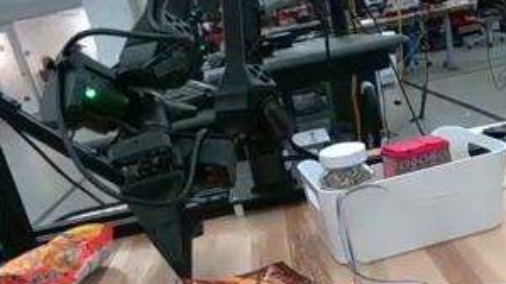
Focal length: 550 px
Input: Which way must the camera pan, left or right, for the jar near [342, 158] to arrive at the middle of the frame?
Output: right
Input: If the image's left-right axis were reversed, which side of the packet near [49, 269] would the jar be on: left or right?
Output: left
